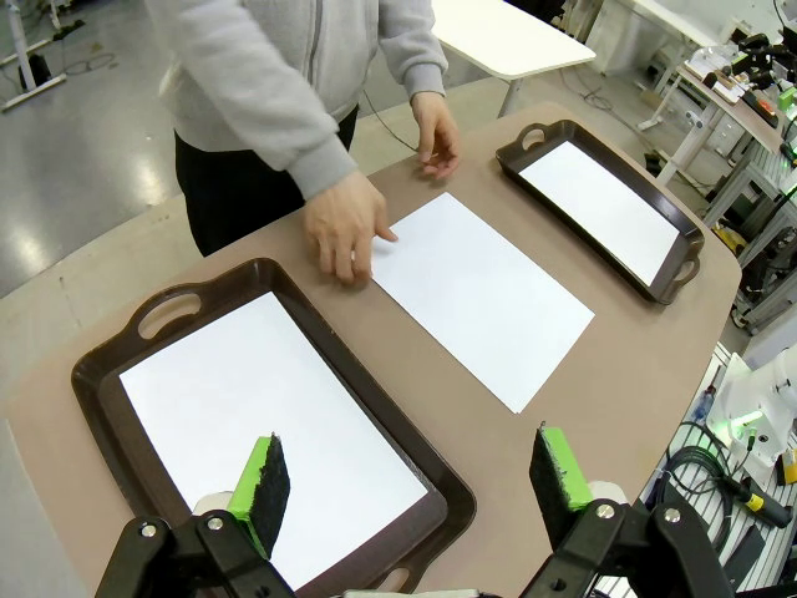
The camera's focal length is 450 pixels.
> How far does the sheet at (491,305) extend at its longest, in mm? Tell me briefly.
298 mm, roughly.
